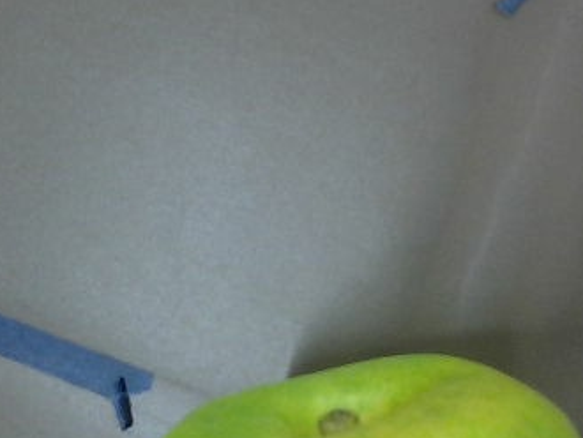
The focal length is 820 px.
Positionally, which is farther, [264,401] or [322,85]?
[322,85]

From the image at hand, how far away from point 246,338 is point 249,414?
0.042 meters

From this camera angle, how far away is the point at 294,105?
165mm

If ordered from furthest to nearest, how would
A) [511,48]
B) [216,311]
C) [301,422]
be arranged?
1. [216,311]
2. [511,48]
3. [301,422]

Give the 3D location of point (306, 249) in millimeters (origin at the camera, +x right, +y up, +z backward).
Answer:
(3, -6, -169)

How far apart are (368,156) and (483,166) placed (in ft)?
0.074

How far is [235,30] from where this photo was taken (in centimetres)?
16.7

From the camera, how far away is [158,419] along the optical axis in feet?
0.603

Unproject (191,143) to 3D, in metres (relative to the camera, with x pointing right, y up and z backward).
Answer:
(-0.021, 0.016, -0.173)

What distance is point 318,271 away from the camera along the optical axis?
0.168 meters

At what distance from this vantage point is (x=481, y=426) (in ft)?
0.386

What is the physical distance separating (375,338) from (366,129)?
4.3 cm

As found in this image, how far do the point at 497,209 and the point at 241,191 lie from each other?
0.172ft

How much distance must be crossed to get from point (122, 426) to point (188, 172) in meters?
0.061

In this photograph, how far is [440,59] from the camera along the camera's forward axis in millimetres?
156

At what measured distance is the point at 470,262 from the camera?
159mm

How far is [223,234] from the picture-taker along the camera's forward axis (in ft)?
0.569

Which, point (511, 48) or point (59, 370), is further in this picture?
point (59, 370)

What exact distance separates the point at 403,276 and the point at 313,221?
21 mm

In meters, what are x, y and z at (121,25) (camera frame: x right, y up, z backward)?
(-0.036, 0.041, -0.174)

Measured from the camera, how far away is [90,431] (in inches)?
7.45

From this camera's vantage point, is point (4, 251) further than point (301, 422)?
Yes

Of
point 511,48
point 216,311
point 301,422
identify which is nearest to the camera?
point 301,422
